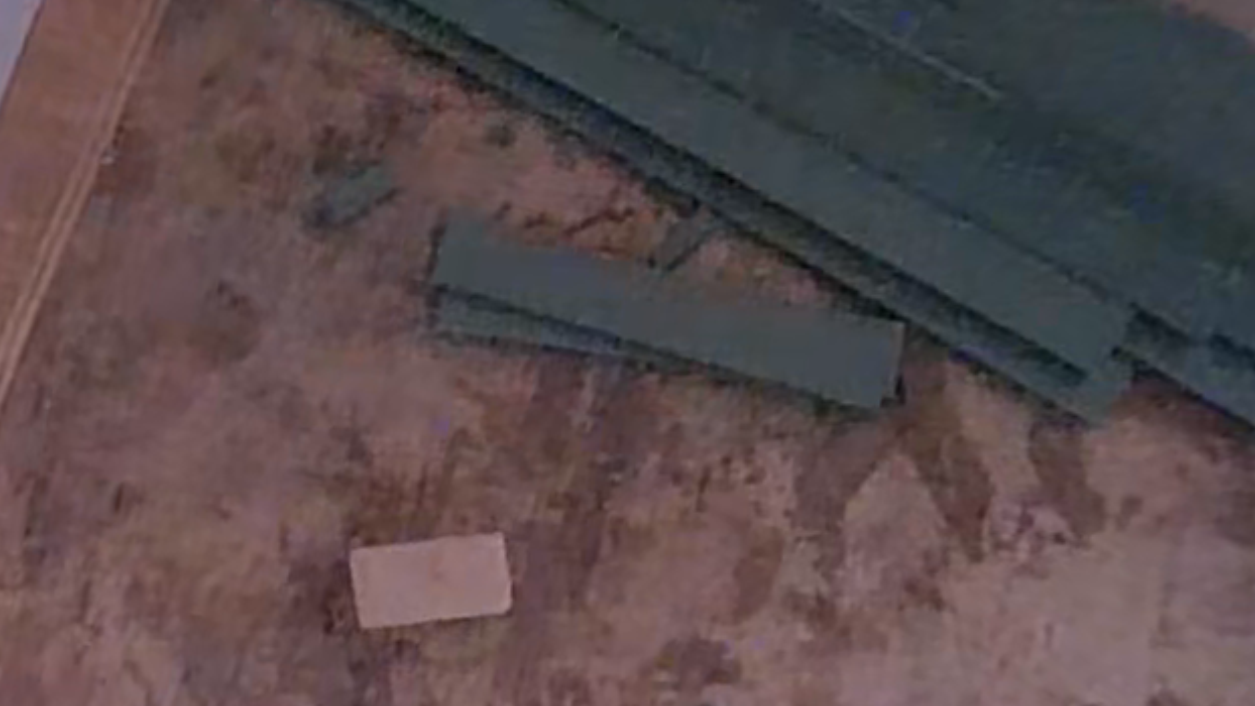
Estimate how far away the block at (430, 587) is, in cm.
40.8
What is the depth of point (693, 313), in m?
0.39
